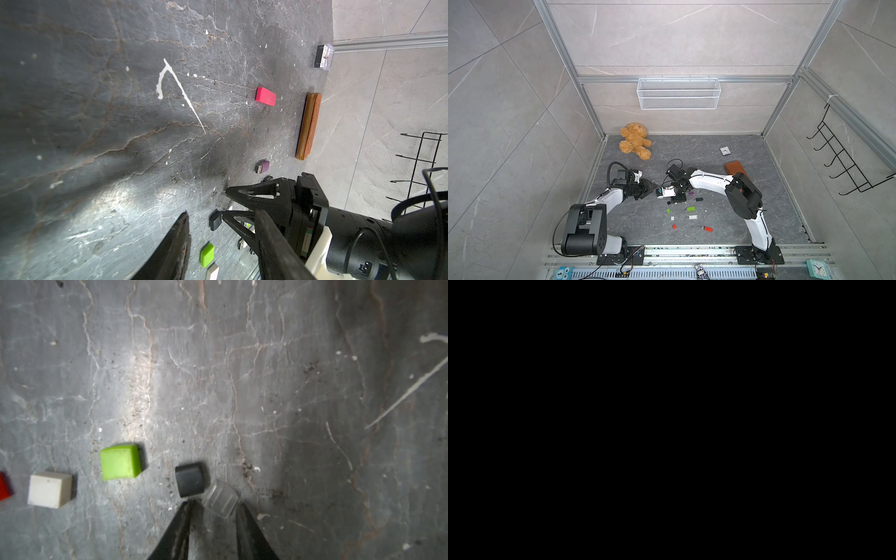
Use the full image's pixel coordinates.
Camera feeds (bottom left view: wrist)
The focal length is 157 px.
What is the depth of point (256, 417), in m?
0.093
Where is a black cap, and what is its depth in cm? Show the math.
Position in the image: (190, 480)
Edges: (176, 482), (204, 476)
Apparent span = √((204 − 176)² + (482 − 476)²) = 29 px
Real span ≈ 1.6 cm
Distance from the camera = focal length × real span ÷ apparent span = 157 × 1.6 ÷ 29 = 8.7 cm
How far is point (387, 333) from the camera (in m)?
0.089
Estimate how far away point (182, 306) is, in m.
0.088
